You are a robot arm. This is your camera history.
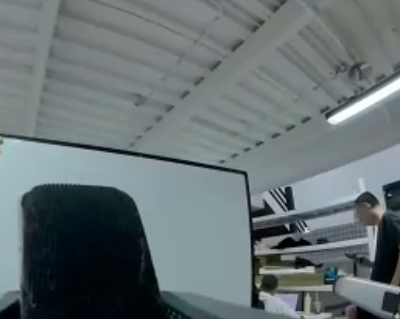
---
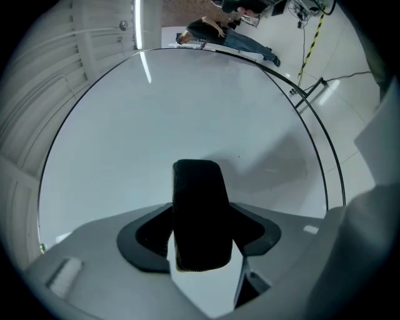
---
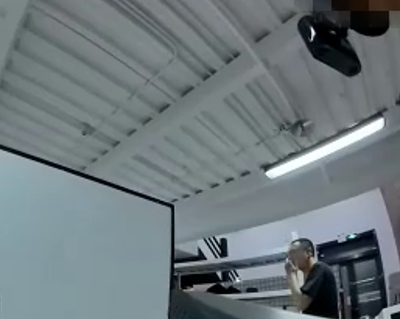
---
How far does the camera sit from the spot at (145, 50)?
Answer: About 1.78 m.
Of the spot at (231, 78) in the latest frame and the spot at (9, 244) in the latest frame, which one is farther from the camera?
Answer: The spot at (231, 78) in the latest frame.
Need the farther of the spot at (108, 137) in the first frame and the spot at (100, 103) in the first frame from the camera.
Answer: The spot at (108, 137) in the first frame.
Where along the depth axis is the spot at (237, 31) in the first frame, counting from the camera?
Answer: About 1.97 m.
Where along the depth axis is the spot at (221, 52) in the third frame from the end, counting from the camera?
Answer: About 2.16 m.
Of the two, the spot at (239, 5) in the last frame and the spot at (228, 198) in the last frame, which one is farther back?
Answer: The spot at (228, 198) in the last frame.
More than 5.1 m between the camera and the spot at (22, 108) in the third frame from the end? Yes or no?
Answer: No.
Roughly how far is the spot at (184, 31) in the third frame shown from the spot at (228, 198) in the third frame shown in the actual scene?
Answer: About 2.50 m.
